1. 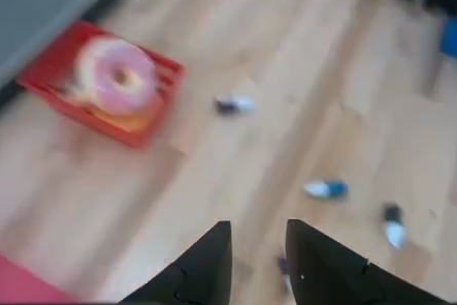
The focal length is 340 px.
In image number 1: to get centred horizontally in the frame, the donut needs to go right.
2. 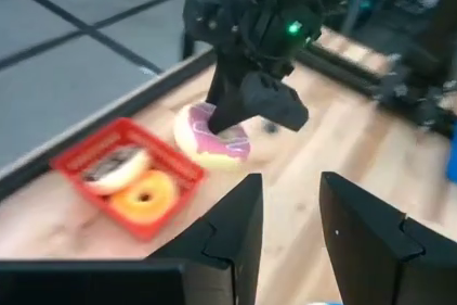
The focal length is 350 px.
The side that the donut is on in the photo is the left.
